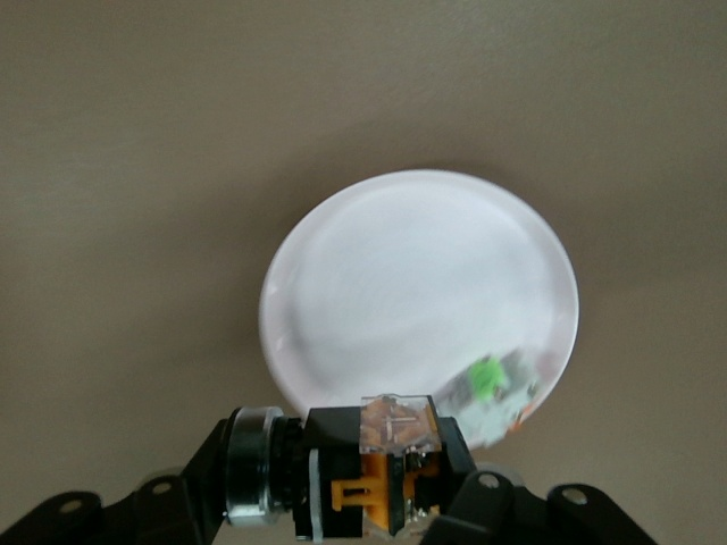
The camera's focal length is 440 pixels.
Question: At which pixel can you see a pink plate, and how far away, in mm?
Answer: 398,273, 265 mm

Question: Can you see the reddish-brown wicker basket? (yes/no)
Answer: No.

